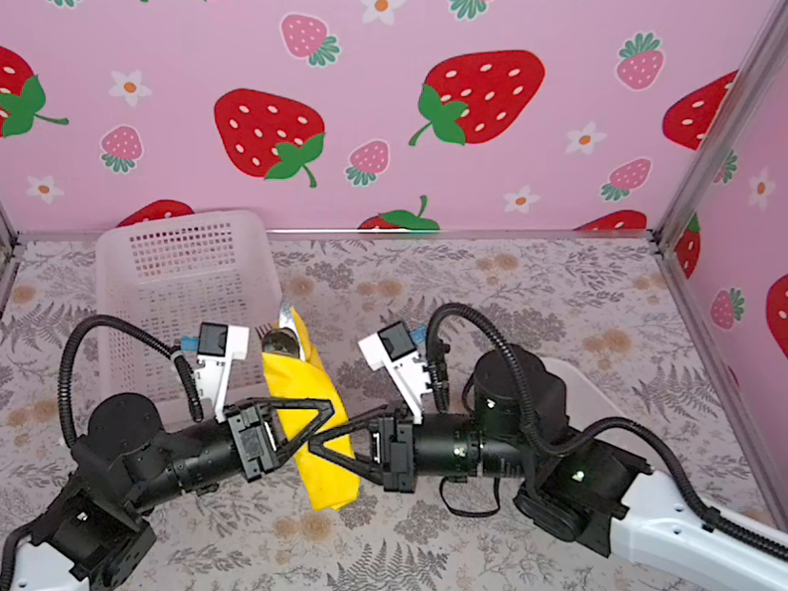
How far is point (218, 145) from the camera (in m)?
1.137
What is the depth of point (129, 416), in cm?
56.2
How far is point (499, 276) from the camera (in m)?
1.188
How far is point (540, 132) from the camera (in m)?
1.125
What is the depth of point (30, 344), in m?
1.097
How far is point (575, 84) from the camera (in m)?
1.063
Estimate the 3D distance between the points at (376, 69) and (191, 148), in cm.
33.0
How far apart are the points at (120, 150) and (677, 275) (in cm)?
100.5
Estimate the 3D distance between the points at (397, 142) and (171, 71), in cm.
37.5
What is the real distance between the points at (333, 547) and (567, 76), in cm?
76.5
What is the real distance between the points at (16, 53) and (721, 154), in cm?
110.8
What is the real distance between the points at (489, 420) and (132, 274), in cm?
73.1
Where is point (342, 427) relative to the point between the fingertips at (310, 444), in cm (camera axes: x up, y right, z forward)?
1.8, 3.0, -0.8
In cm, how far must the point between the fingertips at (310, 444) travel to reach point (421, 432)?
10.9
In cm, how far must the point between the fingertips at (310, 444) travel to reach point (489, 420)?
17.7
